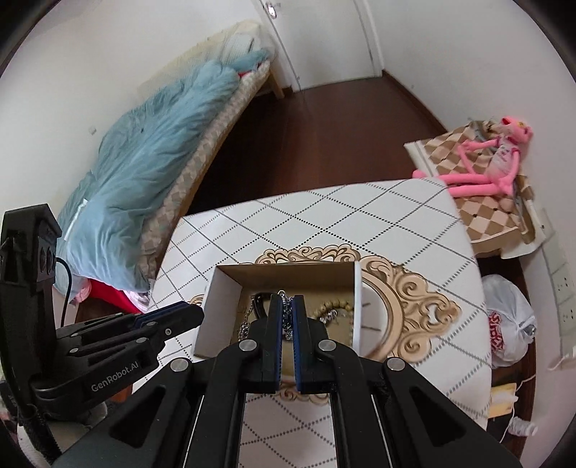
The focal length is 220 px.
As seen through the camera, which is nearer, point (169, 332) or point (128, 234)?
point (169, 332)

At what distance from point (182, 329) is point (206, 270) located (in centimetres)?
24.0

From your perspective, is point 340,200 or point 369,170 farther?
point 369,170

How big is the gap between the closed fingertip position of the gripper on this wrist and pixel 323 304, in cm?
15.4

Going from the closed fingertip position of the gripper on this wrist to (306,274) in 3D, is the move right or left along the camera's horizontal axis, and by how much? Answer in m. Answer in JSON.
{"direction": "right", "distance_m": 0.022}

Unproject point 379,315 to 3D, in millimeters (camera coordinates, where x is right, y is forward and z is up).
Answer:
(112, 242, -86)

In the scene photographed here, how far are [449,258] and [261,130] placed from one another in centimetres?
167.9

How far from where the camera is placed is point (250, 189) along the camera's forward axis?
1204 mm

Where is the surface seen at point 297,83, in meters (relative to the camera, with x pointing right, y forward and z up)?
(0.113, 1.831, 1.649)

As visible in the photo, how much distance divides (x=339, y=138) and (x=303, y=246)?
111.7 centimetres

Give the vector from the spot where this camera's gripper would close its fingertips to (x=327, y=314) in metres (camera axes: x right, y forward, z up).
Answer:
(0.049, 0.134, -0.050)

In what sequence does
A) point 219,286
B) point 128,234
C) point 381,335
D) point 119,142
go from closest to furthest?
1. point 381,335
2. point 219,286
3. point 128,234
4. point 119,142

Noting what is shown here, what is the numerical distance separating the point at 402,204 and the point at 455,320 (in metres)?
0.192

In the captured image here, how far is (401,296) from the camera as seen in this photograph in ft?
0.800

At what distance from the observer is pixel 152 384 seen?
0.054 m

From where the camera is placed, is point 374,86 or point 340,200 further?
point 374,86

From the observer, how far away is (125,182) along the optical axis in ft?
1.564

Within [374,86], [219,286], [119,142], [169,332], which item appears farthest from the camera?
[374,86]

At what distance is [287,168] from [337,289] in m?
1.043

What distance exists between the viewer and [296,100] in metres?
1.746

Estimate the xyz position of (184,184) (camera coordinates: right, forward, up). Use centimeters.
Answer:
(-33.2, 65.2, 19.8)

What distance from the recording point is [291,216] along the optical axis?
0.375 metres

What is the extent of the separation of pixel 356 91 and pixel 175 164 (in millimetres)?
1713

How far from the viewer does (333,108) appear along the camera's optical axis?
1456 millimetres

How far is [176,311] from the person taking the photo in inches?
5.91

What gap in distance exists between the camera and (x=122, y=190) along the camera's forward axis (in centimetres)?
46.0

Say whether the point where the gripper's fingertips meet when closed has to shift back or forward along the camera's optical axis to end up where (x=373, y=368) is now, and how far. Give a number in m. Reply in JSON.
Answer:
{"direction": "back", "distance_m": 0.059}
